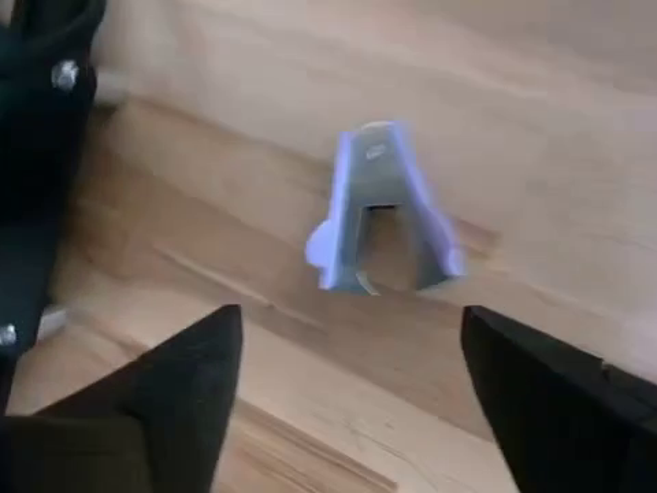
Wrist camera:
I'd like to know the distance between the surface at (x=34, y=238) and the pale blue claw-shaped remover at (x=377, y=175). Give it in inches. They're about 5.3 inches apart.
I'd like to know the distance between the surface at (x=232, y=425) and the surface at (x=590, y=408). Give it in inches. They're about 6.0 inches apart.
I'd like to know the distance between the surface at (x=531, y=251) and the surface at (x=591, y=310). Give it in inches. They're about 1.0 inches apart.
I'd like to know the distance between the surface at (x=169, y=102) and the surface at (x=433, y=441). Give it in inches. They're about 6.5 inches apart.
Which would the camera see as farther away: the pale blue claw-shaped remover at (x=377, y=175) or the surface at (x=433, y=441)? I'd go with the surface at (x=433, y=441).
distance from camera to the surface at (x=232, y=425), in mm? Around 184 millimetres.
